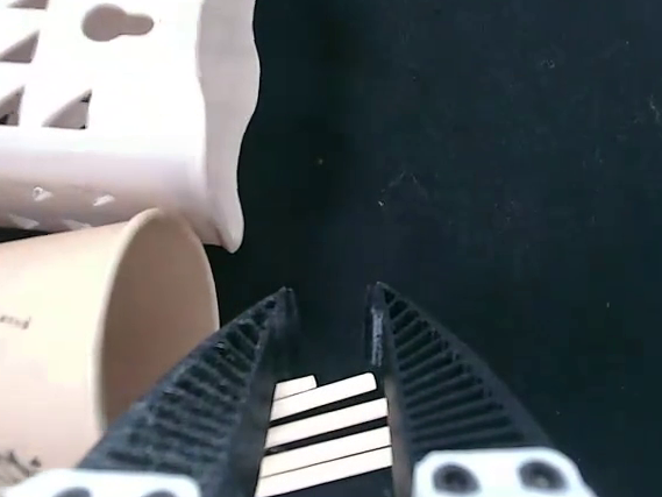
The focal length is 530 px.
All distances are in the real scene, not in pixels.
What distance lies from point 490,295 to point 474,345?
19mm

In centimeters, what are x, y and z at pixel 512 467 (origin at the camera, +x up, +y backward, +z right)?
(-3.3, -8.0, 2.7)

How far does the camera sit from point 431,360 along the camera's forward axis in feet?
0.35

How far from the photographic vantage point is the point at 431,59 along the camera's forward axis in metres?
0.21

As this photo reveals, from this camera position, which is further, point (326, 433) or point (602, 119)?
point (602, 119)

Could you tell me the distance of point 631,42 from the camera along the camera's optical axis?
22.0cm

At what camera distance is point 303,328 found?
18.2cm

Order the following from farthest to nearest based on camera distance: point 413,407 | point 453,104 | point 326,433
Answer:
point 453,104 > point 326,433 > point 413,407

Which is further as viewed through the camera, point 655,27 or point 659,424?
point 655,27

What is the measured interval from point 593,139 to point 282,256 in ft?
0.43

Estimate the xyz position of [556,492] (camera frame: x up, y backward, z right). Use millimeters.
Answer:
(-35, -77, 33)

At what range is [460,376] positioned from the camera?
0.339 ft

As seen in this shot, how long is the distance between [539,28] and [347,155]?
10.1 cm

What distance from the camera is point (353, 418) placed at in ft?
0.57

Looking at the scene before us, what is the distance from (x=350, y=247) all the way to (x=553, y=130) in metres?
0.09

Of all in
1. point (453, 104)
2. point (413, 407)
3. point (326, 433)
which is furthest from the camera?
point (453, 104)

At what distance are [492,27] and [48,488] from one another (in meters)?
0.22

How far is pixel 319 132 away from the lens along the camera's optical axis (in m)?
0.20

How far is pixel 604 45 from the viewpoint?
0.717 feet

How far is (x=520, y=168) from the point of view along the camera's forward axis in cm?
20.2

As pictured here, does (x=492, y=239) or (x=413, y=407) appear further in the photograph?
(x=492, y=239)

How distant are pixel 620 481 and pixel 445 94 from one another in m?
0.15

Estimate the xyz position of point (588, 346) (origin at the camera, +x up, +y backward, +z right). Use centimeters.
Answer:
(-3.4, -18.4, 9.0)
